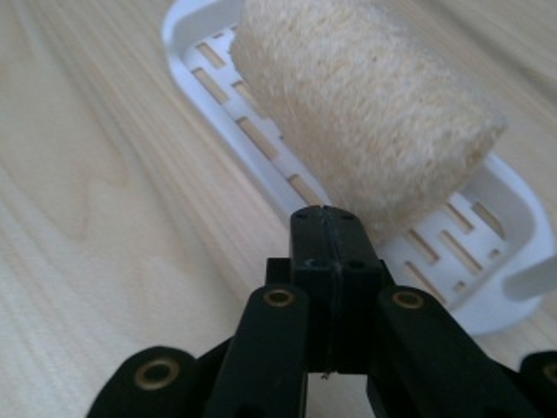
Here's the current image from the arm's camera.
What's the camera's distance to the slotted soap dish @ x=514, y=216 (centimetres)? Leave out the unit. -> 12.5
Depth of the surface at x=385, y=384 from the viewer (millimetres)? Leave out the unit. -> 67
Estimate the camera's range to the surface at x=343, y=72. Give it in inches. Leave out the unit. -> 3.4
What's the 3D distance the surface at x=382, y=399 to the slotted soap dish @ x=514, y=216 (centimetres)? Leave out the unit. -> 8.9
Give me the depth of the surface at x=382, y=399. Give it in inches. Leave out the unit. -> 2.7
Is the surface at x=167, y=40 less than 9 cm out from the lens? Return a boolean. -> false
